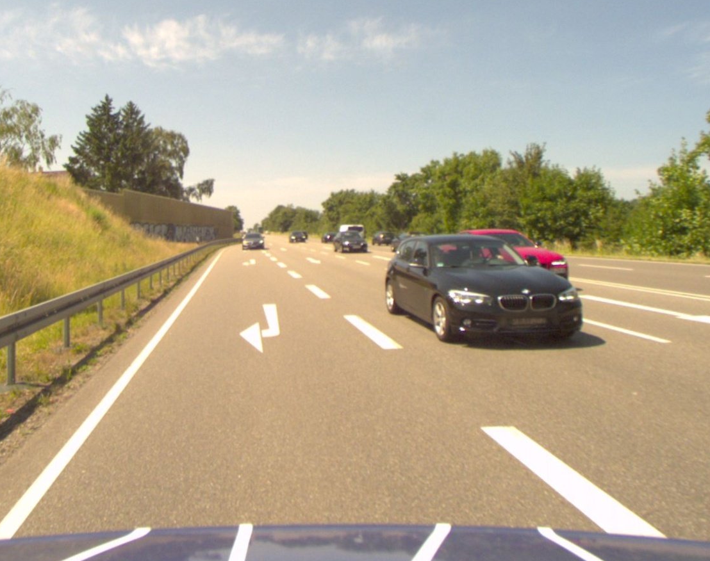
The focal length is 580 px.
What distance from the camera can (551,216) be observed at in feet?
134

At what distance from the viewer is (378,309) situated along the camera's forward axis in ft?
38.4

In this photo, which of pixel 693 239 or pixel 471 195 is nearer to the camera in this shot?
pixel 693 239

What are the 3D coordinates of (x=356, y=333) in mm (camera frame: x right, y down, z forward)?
(-103, 833, 9597)

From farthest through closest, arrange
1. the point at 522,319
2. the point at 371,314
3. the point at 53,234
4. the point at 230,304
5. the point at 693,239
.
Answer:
the point at 693,239 → the point at 53,234 → the point at 230,304 → the point at 371,314 → the point at 522,319

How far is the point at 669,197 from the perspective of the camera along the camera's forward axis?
31.1 meters

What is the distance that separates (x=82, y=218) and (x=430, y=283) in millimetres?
23487

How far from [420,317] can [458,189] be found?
4886 cm

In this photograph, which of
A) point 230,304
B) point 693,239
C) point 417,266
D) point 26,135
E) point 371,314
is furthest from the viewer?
point 26,135

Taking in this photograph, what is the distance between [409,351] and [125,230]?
27.8 meters

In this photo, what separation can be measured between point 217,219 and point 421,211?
89.0 feet

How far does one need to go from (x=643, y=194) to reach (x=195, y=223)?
47519mm

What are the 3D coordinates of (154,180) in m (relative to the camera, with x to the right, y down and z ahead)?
(-25.24, -12.17, 67.85)

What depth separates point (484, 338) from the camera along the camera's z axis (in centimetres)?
933

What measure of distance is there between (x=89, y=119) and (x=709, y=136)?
194 ft

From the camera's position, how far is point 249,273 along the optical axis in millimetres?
22463

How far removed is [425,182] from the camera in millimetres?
68206

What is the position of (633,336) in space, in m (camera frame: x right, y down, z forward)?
(3.87, 0.76, 9.55)

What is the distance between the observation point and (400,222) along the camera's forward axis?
8176cm

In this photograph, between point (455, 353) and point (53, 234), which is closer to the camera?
point (455, 353)

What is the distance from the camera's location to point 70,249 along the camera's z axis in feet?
62.5

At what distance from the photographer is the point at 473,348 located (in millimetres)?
8638
